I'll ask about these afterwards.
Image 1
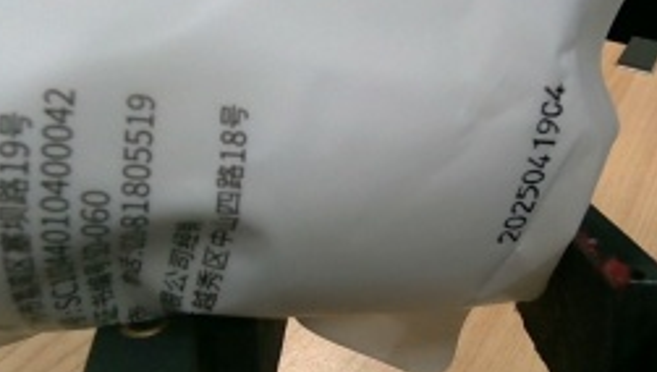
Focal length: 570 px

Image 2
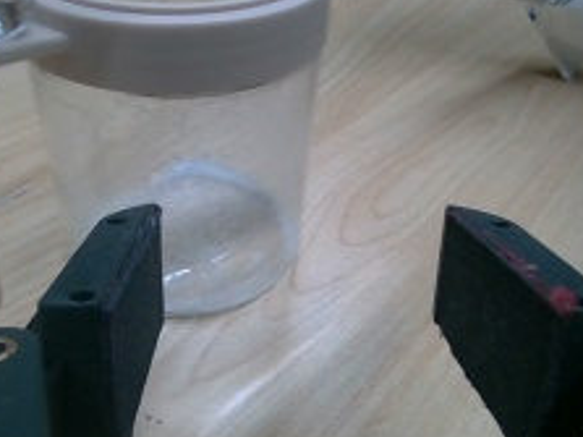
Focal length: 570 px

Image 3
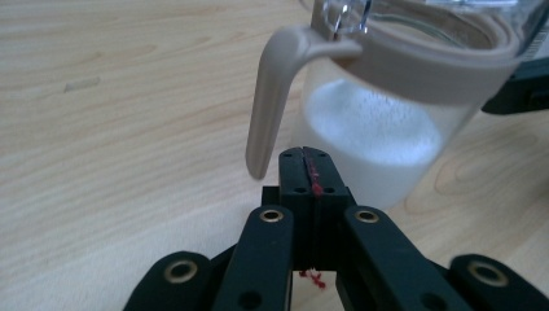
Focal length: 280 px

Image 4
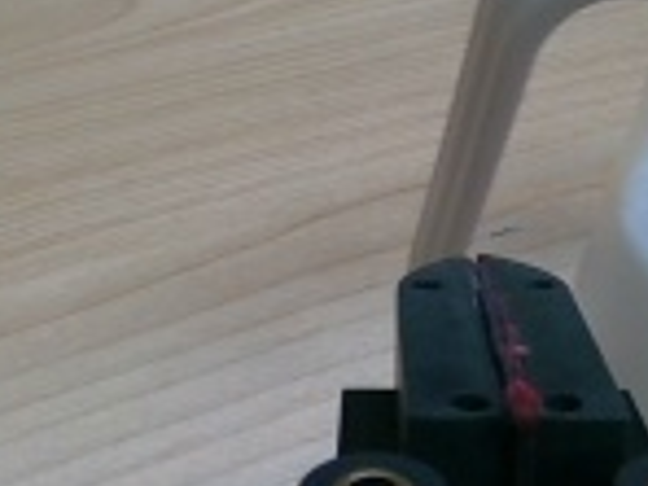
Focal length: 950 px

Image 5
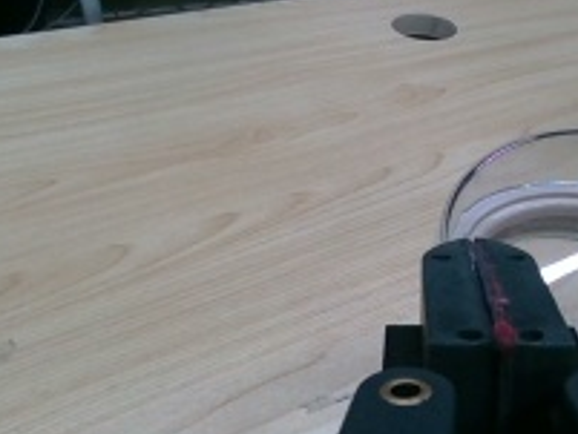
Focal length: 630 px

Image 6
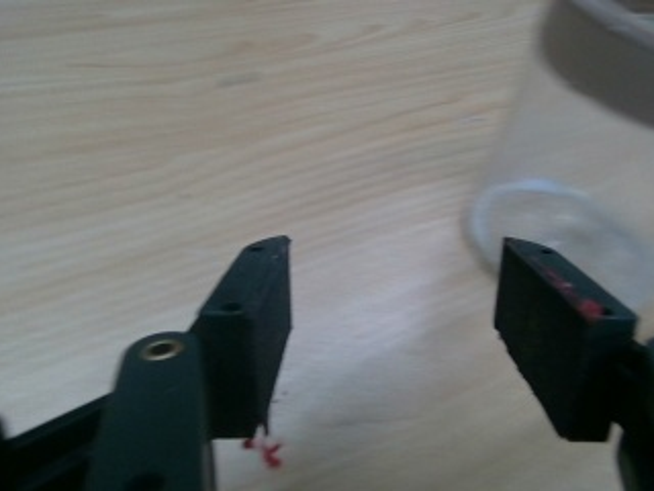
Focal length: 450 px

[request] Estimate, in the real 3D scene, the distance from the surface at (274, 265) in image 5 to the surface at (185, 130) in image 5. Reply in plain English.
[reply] approx 120 millimeters
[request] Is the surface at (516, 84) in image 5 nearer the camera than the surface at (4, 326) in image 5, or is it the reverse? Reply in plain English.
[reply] Closer: the surface at (4, 326) in image 5
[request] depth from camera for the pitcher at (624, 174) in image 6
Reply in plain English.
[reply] Maybe 206 millimeters.
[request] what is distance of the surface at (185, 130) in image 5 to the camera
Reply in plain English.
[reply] That's 363 millimeters.
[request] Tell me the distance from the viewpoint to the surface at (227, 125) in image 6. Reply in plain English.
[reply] Close to 217 millimeters.
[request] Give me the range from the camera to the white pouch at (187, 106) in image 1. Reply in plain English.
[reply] Roughly 58 millimeters from the viewpoint.
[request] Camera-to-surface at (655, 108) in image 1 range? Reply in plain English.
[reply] Roughly 300 millimeters.
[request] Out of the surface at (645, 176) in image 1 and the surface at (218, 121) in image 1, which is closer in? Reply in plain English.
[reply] Looks like the surface at (218, 121) in image 1.
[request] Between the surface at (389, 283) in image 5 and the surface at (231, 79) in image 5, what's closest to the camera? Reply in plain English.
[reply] The nearer one is the surface at (389, 283) in image 5.
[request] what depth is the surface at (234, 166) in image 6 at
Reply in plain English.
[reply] The camera is 198 millimeters from the surface at (234, 166) in image 6.
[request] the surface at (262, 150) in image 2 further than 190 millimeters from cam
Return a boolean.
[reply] false
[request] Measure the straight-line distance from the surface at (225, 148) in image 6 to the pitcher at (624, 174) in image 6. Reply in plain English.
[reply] approx 191 millimeters
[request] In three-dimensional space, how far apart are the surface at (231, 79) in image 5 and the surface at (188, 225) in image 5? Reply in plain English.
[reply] Estimated: 140 millimeters.
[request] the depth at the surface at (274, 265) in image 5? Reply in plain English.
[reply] Roughly 276 millimeters from the viewpoint.
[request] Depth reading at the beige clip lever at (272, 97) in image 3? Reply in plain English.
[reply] I'd estimate 101 millimeters.
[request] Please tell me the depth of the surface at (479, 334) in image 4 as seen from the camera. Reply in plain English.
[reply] Roughly 94 millimeters.
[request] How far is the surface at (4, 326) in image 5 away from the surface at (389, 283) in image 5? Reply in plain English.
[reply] Estimated: 149 millimeters.
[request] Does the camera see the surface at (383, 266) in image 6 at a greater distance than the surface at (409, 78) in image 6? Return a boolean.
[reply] false
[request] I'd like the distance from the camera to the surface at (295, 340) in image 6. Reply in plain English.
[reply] Its depth is about 145 millimeters.
